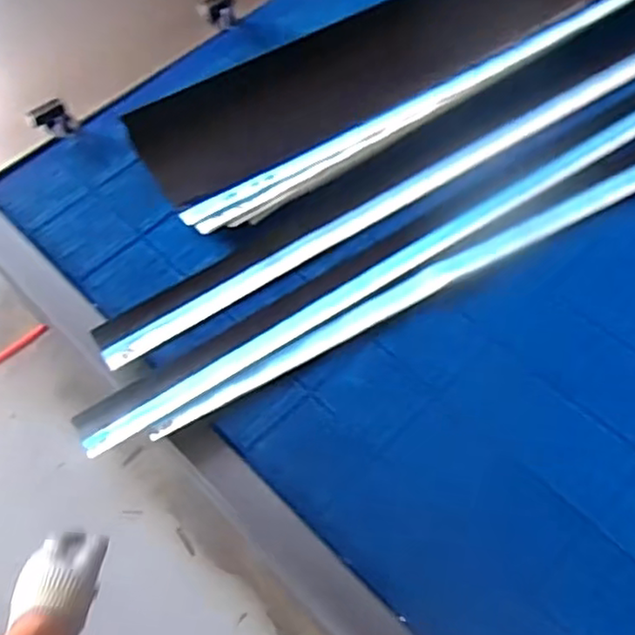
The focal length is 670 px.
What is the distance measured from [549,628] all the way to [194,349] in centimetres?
46.3

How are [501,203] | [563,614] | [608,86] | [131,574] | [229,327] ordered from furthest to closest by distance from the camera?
1. [131,574]
2. [608,86]
3. [501,203]
4. [229,327]
5. [563,614]

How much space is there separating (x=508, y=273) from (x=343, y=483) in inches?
12.67

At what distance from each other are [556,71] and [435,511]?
63.8cm

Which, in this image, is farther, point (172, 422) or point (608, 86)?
point (608, 86)

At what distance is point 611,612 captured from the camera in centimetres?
63.5

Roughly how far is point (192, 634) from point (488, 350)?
84.3 cm

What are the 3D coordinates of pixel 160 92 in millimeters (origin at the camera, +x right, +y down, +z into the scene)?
(-212, -299, 923)

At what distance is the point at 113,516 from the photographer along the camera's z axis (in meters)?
1.311

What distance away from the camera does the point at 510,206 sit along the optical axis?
852mm

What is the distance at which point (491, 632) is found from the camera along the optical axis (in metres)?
0.624

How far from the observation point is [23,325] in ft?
5.039

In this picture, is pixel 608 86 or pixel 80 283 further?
pixel 608 86

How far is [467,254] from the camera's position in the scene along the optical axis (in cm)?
81.9

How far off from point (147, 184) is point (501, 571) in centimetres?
61.9

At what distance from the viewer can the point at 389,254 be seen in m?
0.815

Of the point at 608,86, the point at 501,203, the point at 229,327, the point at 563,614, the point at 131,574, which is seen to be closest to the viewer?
the point at 563,614

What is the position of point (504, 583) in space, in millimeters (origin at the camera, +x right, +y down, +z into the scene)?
(185, 262, 643)

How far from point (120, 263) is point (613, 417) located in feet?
1.937

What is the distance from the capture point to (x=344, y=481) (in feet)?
2.215

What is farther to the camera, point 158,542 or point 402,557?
point 158,542

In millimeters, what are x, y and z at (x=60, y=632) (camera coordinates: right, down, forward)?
(-207, 253, 505)

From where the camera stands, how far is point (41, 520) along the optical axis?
1293 mm
